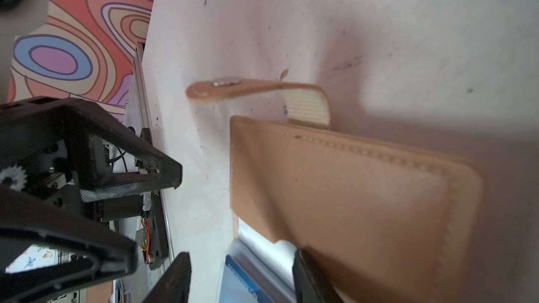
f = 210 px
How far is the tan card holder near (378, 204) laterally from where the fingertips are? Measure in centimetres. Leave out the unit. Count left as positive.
-4.4
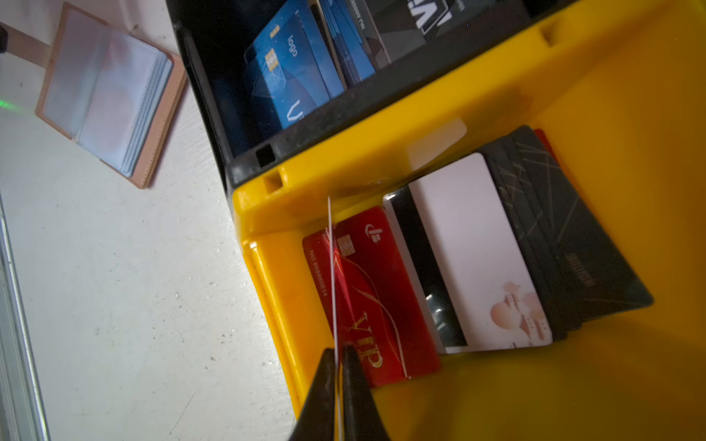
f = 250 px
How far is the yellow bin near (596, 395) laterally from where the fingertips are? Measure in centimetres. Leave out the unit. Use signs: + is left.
-9.3
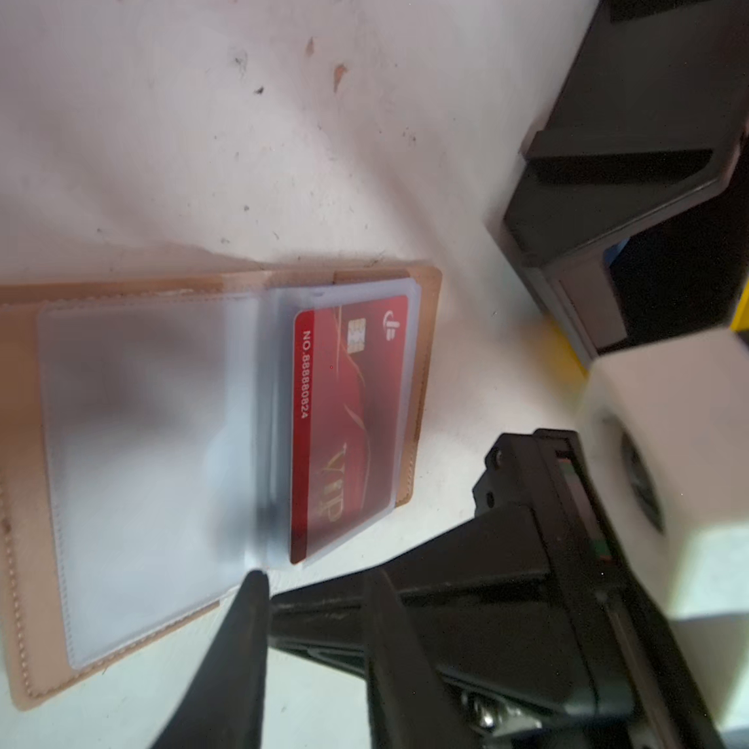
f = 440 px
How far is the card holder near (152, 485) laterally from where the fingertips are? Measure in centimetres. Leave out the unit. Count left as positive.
4.7
